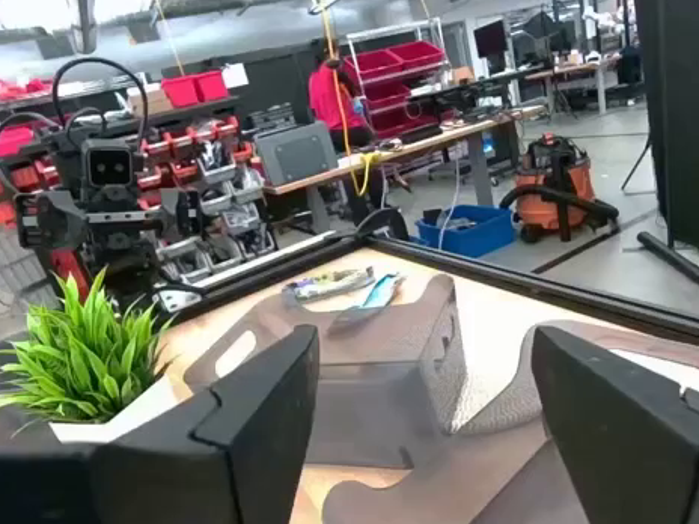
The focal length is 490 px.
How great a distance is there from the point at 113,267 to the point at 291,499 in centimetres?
64.9

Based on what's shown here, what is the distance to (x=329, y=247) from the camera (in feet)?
2.76

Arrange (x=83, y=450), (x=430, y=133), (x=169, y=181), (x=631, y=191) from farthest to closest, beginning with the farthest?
(x=631, y=191), (x=430, y=133), (x=169, y=181), (x=83, y=450)

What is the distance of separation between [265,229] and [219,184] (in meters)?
0.31

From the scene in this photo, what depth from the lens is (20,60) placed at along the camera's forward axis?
15.397 ft

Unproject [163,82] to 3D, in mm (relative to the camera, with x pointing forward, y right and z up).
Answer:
(2179, -810, 788)

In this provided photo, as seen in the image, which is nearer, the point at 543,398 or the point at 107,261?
the point at 543,398

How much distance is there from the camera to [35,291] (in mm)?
2473

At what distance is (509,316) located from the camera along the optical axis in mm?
485

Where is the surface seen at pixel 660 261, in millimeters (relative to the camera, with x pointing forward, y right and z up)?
(2293, 1531, 4)

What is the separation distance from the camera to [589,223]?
9.460 feet

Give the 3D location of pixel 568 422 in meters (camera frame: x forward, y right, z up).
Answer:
(0.087, 0.040, -0.030)

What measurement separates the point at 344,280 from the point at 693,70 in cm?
216.9

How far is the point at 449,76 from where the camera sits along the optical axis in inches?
210.34

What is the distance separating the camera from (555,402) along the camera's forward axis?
0.302ft

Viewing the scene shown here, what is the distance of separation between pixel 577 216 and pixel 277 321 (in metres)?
2.83

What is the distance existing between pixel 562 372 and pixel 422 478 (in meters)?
0.26

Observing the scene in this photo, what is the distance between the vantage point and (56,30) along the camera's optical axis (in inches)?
182.19

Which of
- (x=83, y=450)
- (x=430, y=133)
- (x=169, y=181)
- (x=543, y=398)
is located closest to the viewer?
(x=83, y=450)

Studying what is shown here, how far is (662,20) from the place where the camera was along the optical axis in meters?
2.09

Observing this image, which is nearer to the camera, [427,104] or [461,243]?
[461,243]

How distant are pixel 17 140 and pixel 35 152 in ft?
0.58

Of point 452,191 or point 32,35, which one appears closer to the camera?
point 452,191
